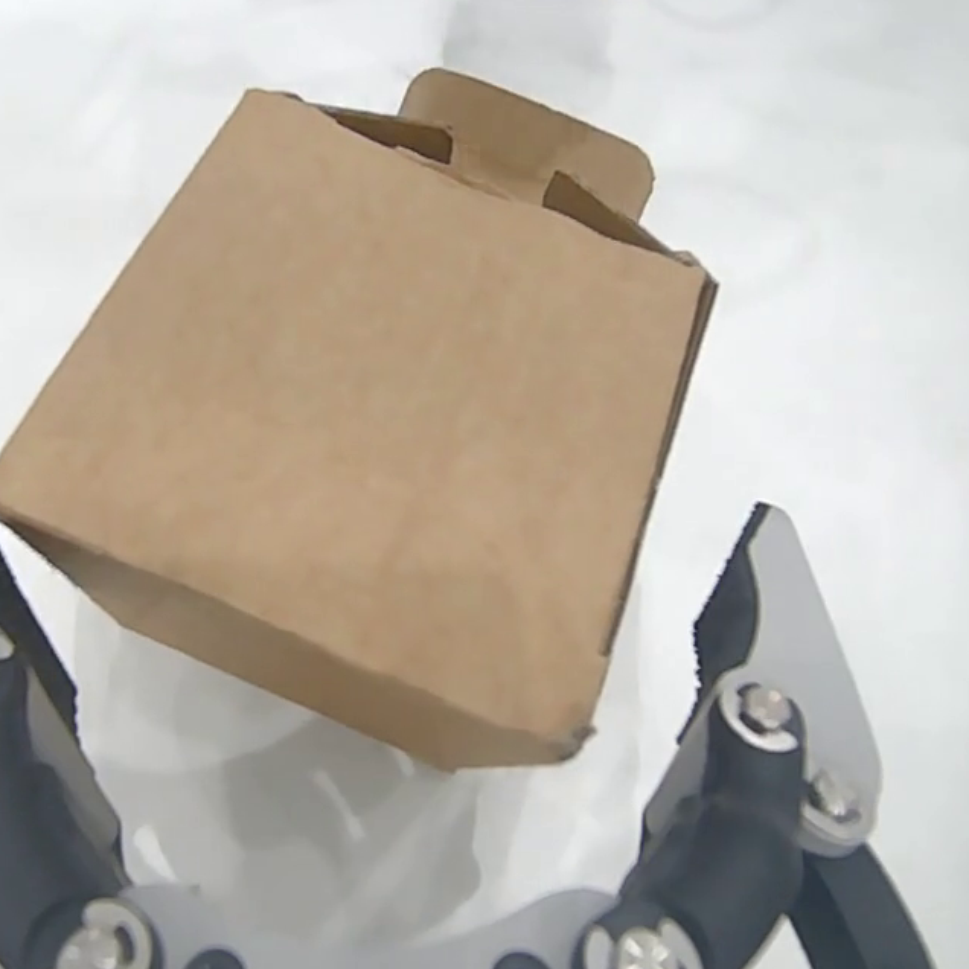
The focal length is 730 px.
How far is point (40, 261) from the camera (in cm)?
19.7
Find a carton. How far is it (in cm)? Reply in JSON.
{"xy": [355, 451], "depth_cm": 9.6}
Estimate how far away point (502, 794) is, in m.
0.158
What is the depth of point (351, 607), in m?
0.088
